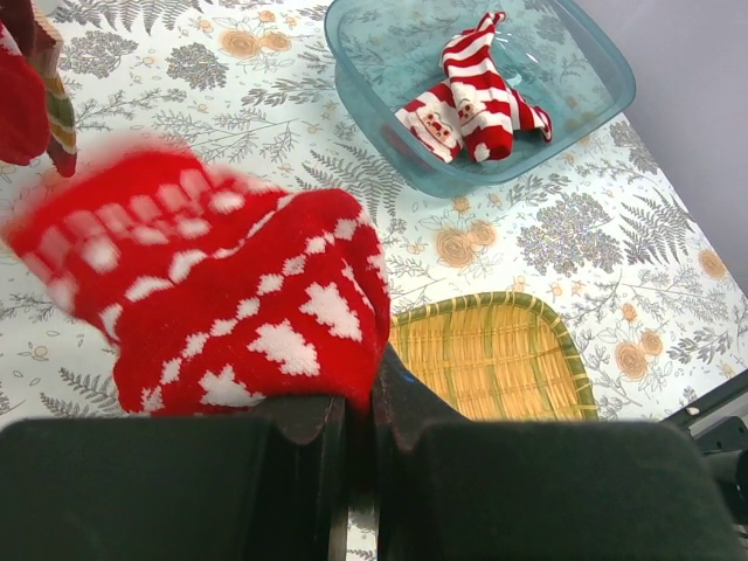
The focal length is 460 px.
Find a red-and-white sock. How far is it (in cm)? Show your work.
Location: (479, 88)
Opposite edges: (451, 89), (504, 85)
Size in pixels = sqrt((504 - 451)^2 + (89 - 85)^2) = 53 px
Real size ≈ 5.5 cm
Distance = focal length * real size / size in pixels = 460 * 5.5 / 53 = 47.7 cm
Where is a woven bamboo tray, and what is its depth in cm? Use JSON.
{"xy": [494, 353], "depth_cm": 41.6}
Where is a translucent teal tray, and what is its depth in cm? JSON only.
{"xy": [552, 53], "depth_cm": 64.9}
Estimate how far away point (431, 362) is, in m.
0.39
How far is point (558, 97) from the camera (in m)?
0.61
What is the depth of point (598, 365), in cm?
45.9
